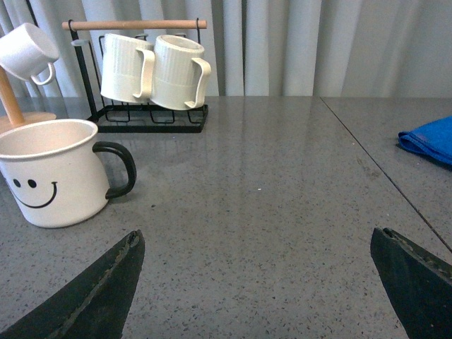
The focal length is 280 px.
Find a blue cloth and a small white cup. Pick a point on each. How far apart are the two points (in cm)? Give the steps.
Blue cloth: at (431, 139), depth ~ 40.8 cm
Small white cup: at (128, 56), depth ~ 42.9 cm
Gap across the image ~ 46.9 cm
Depth gap = 42.9 - 40.8 = 2.1 cm
Distance = sqrt(gap across the image**2 + depth gap**2) = sqrt(46.9**2 + 2.1**2) = 46.9 cm
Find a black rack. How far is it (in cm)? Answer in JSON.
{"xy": [123, 116], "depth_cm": 58.4}
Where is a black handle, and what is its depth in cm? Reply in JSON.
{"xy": [101, 146], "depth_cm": 28.0}
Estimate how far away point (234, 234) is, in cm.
27.6
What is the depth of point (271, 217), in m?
0.296
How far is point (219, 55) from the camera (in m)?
0.705
